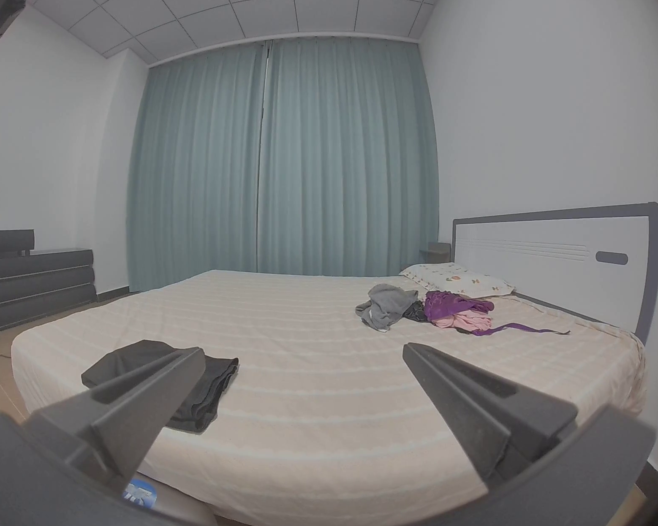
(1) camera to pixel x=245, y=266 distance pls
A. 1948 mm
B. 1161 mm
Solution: A
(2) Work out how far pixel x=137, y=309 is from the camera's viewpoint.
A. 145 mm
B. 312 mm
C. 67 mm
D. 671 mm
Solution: D
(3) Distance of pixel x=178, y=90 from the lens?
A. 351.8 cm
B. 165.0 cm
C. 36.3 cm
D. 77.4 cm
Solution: B
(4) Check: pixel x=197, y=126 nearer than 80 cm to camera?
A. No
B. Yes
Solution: A
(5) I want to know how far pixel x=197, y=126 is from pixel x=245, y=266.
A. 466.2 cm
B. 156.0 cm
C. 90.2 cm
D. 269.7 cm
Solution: B
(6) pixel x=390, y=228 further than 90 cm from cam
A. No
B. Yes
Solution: B
